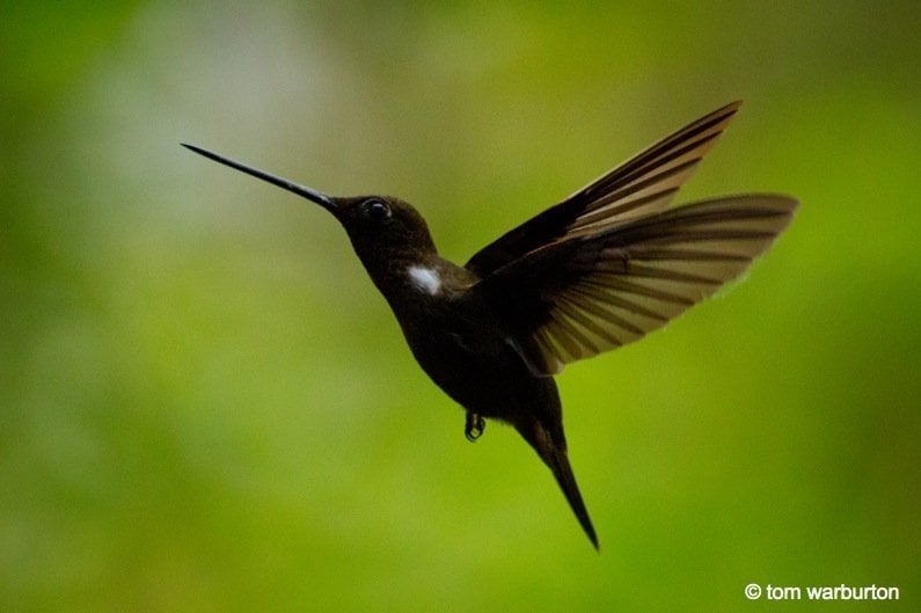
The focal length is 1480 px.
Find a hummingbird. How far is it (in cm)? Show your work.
Position in the image: (557, 282)
Opposite edges: (400, 323), (789, 217)
Span in the image = sqrt((789 - 400)^2 + (323 - 217)^2) = 403 px
Actual span: about 7.5 cm
Distance = focal length * actual span / span in the image = 1480 * 7.5 / 403 = 27.5 cm
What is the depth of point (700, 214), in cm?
23.8
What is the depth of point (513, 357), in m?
0.29
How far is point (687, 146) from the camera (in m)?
0.28
